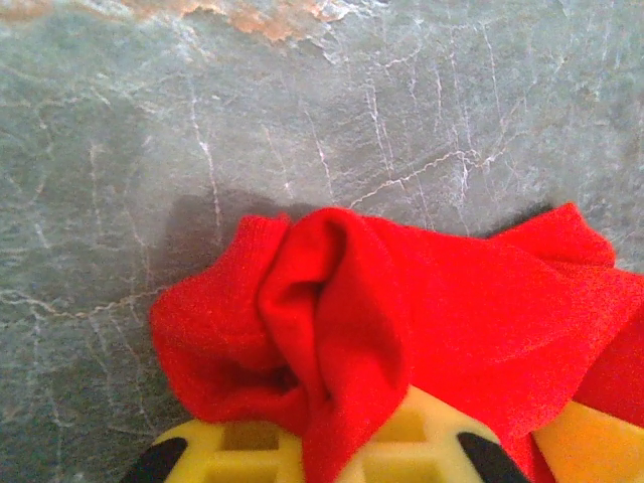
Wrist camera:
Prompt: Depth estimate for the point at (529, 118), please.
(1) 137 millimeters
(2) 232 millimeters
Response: 1

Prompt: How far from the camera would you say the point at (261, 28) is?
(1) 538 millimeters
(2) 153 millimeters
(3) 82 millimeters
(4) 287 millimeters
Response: 3

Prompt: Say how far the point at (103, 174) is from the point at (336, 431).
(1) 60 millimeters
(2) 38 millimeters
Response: 1

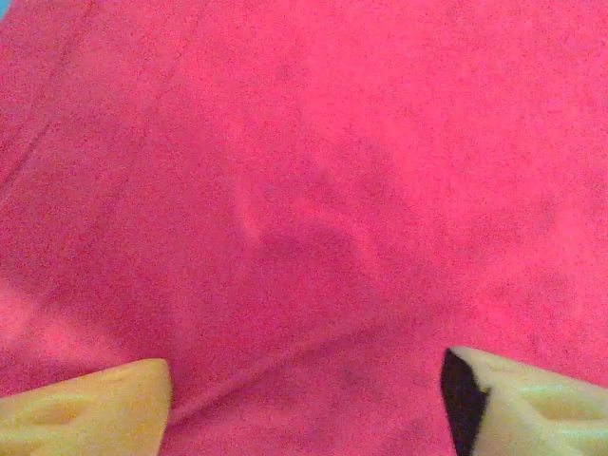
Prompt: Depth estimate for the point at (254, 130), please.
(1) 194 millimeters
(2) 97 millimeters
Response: 2

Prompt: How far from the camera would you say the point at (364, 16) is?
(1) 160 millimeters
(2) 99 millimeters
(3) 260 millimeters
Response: 2

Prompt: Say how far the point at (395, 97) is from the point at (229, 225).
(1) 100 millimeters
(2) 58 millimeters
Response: 2

